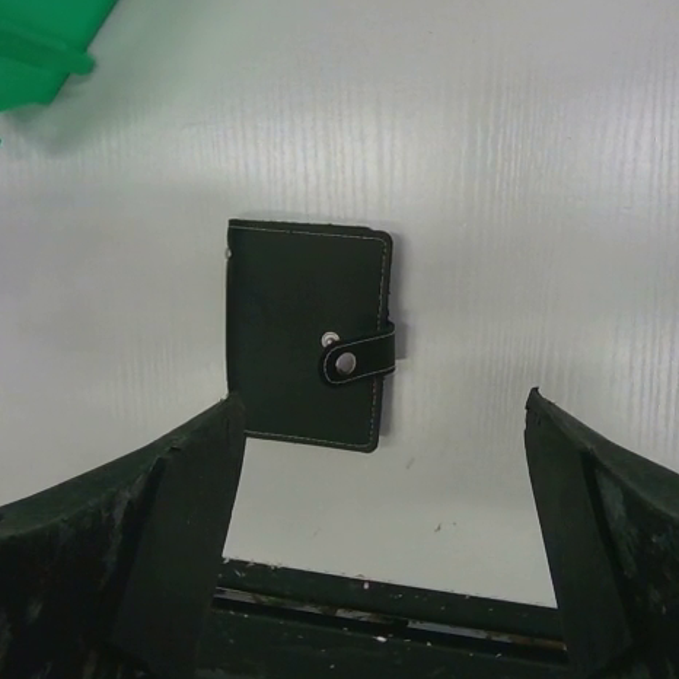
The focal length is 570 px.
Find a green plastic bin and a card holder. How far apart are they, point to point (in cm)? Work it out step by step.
Green plastic bin: at (12, 42), depth ≈ 23.2 cm
Card holder: at (309, 328), depth ≈ 26.7 cm
Offset across the image ≈ 16.5 cm
Depth offset = 26.7 − 23.2 = 3.5 cm
Straight-line distance = √(offset across the image² + depth offset²) = √(16.5² + 3.5²) = 16.9 cm
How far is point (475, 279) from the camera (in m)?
0.258
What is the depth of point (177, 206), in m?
0.282
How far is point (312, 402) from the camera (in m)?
0.274
